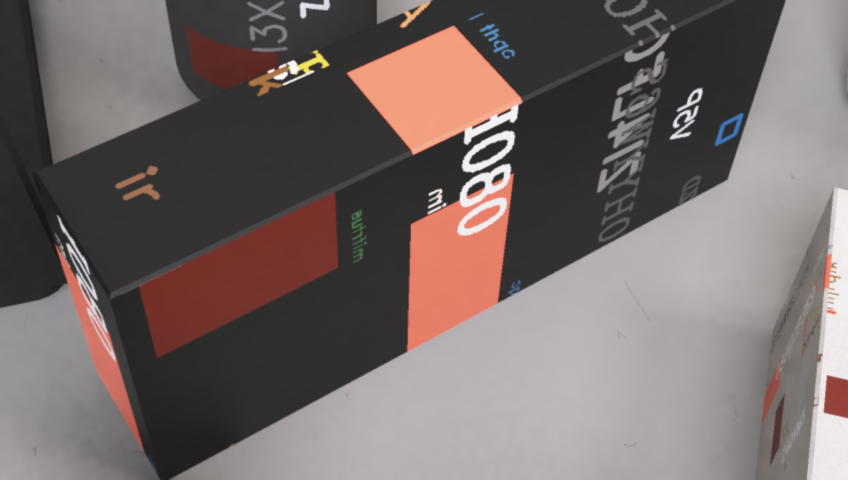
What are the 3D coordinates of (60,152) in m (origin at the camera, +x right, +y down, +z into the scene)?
(-0.107, -0.026, 0.395)

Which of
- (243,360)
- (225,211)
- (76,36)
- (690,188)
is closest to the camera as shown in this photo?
(225,211)

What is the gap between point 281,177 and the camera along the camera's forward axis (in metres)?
0.28

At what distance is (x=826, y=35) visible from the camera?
433 millimetres

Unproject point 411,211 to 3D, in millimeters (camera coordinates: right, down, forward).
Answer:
(-3, -7, 307)

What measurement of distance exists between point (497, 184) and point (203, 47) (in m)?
0.11

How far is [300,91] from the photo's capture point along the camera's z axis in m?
0.30

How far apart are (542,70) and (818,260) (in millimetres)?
78

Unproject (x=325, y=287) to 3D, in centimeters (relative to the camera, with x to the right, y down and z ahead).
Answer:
(-2.3, 1.1, 30.9)

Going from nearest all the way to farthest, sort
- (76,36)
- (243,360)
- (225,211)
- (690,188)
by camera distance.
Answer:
1. (225,211)
2. (243,360)
3. (690,188)
4. (76,36)

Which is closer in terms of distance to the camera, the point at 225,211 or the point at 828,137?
the point at 225,211

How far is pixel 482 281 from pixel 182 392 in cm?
8.7

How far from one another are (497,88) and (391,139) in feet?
0.09

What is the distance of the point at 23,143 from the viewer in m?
0.38

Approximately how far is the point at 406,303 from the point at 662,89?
0.08 metres

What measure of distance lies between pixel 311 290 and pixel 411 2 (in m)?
0.16

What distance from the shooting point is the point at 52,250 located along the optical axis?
332 mm

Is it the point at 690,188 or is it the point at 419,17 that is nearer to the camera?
the point at 419,17

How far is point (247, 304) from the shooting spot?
296 mm

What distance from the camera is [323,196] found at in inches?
11.16

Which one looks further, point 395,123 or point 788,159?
point 788,159

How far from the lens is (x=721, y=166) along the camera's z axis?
0.39 m

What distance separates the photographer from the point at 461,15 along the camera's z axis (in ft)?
1.04
